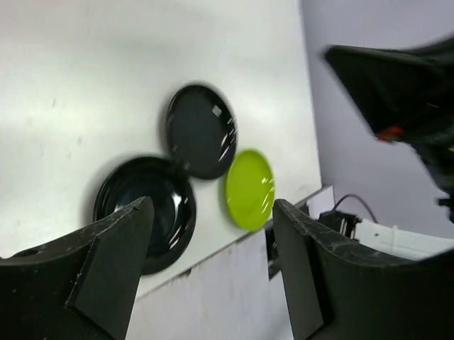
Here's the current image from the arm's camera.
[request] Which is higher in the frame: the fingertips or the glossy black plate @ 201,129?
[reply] The glossy black plate @ 201,129.
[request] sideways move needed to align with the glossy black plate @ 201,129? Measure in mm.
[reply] left by 29
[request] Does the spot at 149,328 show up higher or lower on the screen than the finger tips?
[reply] Lower.
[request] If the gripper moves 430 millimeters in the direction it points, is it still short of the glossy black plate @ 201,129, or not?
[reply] No.
